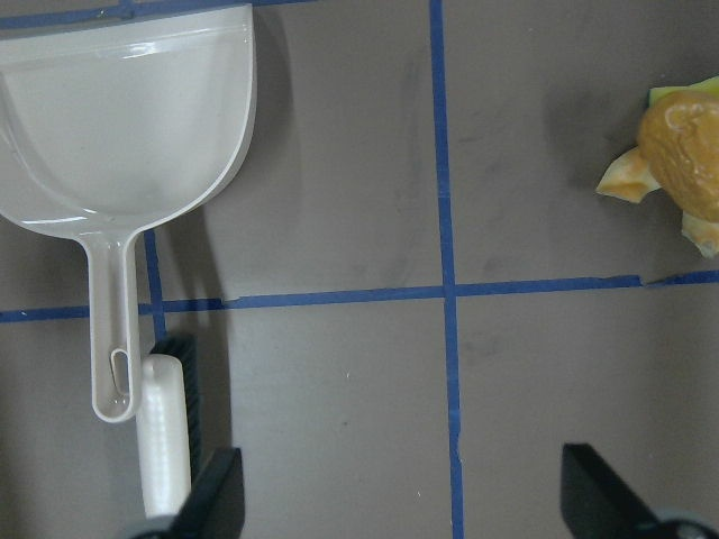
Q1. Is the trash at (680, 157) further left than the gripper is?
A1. No.

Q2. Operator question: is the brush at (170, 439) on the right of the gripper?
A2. No.

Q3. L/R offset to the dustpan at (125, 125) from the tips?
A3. Left: 20.4 cm.

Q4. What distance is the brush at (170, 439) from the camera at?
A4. Roughly 38.5 cm.

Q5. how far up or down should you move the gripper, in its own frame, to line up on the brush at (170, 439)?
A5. Down: 9.0 cm.

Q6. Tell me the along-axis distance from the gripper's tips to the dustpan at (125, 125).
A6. Roughly 27.1 cm.

